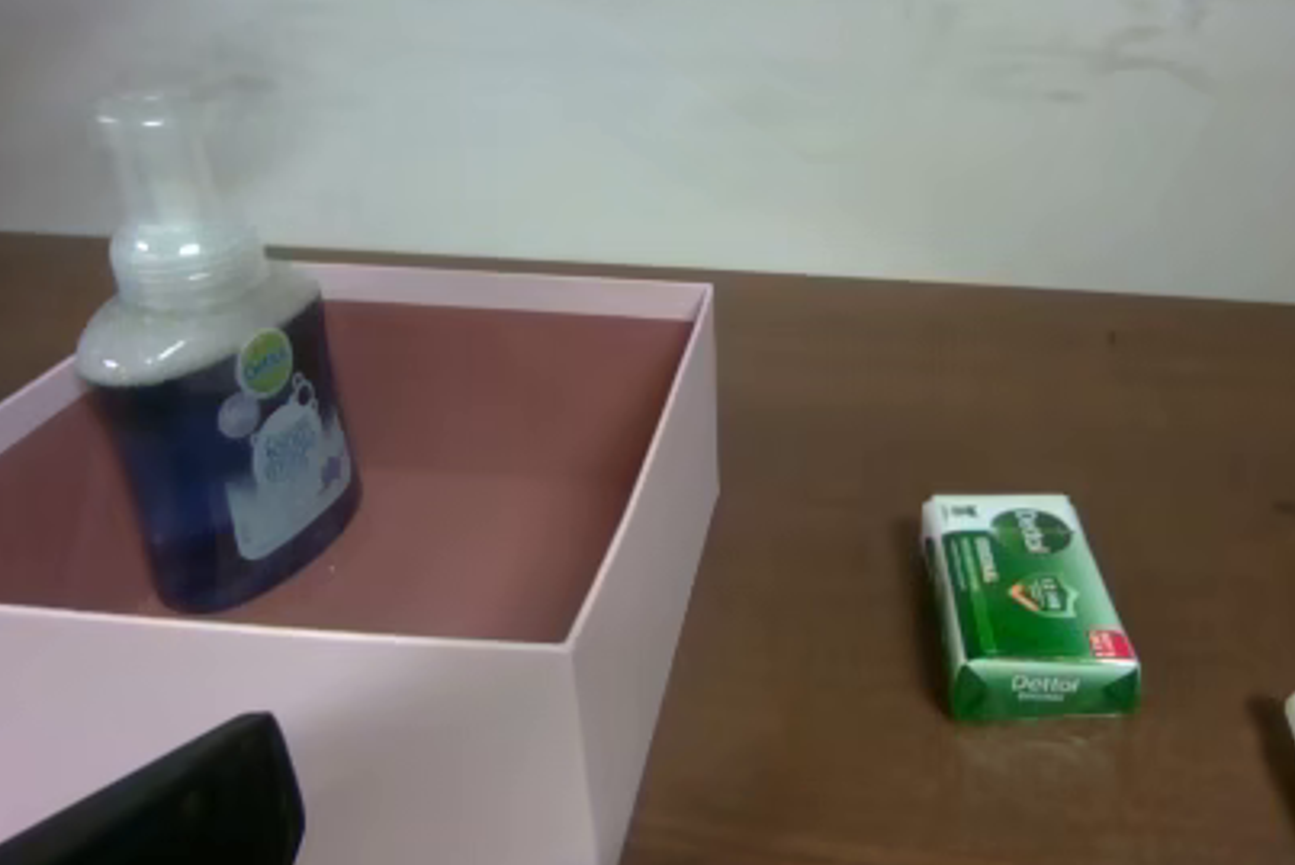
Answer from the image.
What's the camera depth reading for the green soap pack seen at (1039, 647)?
0.31 m
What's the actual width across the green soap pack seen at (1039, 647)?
0.05 m
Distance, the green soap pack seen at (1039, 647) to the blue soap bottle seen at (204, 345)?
0.27 m
